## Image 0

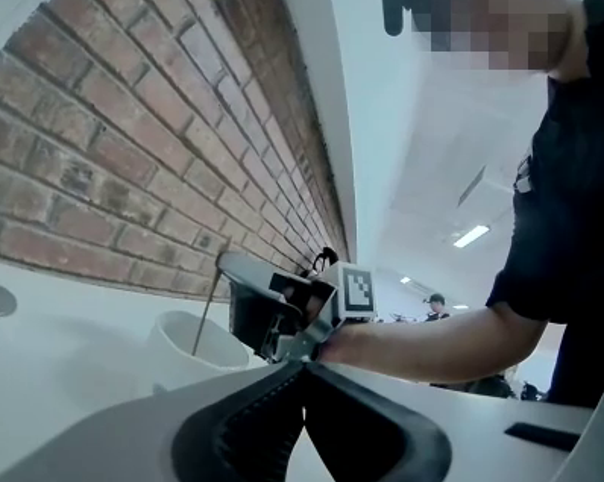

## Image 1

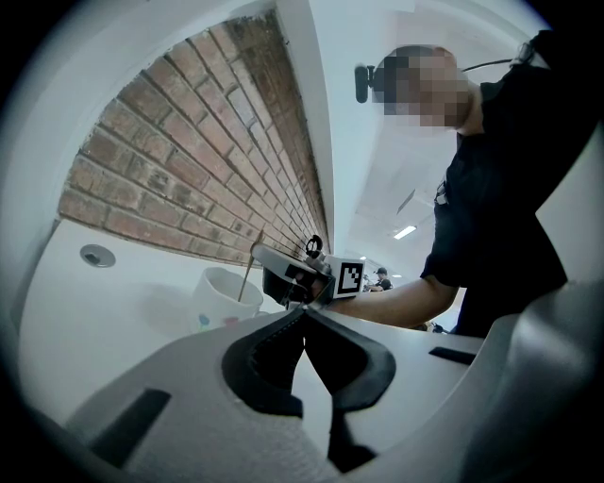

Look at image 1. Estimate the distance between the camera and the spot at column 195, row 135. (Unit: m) 0.25
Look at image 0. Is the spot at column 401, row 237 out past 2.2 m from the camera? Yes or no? yes
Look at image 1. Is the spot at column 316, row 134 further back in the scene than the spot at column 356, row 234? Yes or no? no
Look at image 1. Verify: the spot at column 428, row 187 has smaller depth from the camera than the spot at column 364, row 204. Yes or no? yes
